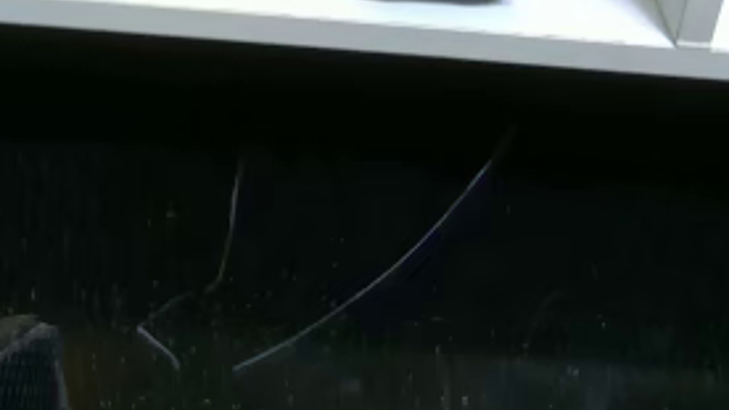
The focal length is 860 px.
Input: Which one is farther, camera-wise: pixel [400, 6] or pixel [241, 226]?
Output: pixel [241, 226]
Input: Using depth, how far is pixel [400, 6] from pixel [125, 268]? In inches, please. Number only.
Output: 5.5
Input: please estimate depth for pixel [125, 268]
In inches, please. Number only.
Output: 12.9
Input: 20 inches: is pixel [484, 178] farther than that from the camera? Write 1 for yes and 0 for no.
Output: 0
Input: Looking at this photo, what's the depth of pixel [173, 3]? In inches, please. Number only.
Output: 11.6
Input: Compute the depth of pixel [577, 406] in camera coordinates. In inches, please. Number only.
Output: 11.1
